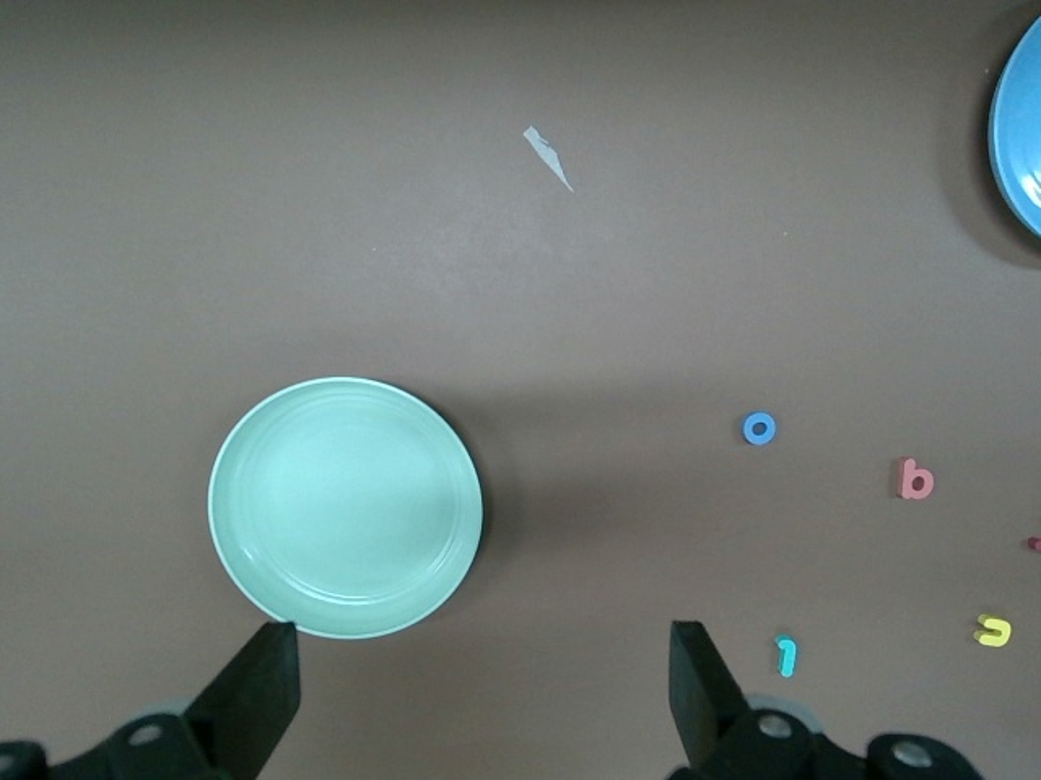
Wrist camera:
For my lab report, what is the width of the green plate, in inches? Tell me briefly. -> Around 7.8 inches across.
